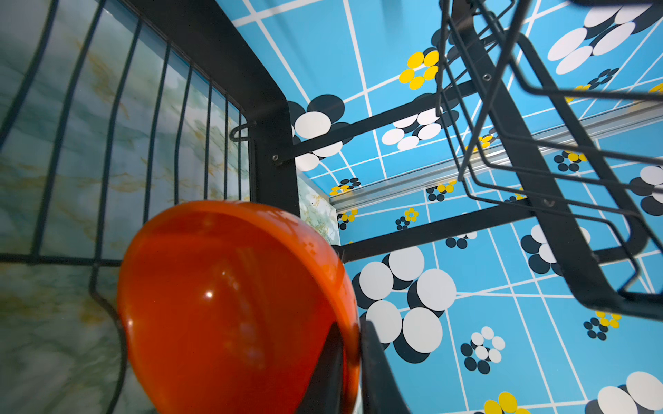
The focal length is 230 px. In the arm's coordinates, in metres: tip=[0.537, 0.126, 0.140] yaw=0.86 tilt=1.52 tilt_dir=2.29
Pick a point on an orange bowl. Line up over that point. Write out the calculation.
Orange bowl: pixel (217, 334)
Where the gripper would land: (195, 363)
Gap right in the picture ~ -0.001 m
Gap up in the picture ~ 0.012 m
Picture right, in the arm's axes = (cos(yaw), sin(yaw)) = (cos(0.86), sin(0.86)) = (0.652, 0.758)
Picture up, in the arm's axes = (-sin(yaw), cos(yaw)) = (-0.758, 0.652)
Move = gap right * picture right + gap up * picture up = -0.001 * (0.652, 0.758) + 0.012 * (-0.758, 0.652) = (-0.010, 0.007) m
New position = tip + move = (0.537, 0.126) + (-0.010, 0.007) = (0.527, 0.133) m
Distance to move = sqrt((-0.010)**2 + 0.007**2) = 0.012 m
Lined up to begin with (within 0.02 m)? 0.012 < 0.02, so yes
